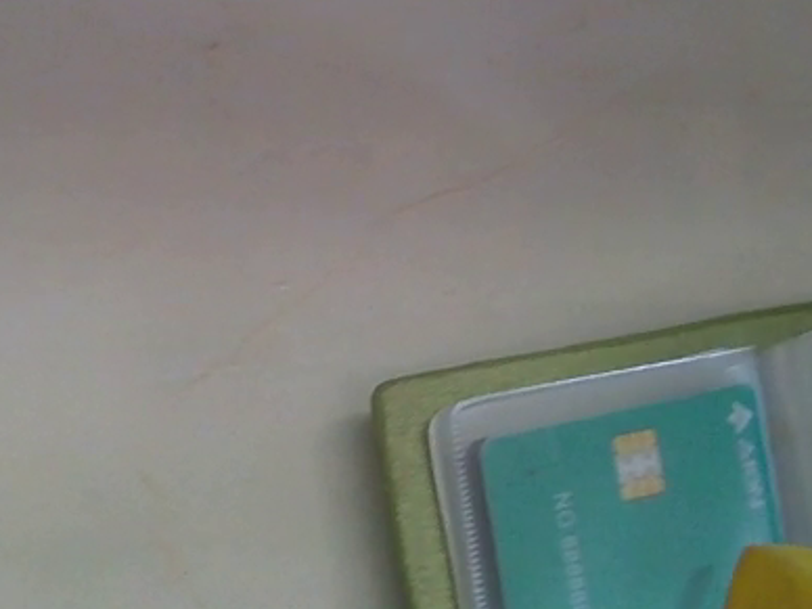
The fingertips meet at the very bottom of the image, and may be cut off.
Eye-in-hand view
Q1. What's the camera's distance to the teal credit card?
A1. 13.8cm

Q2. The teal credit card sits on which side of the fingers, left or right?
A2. right

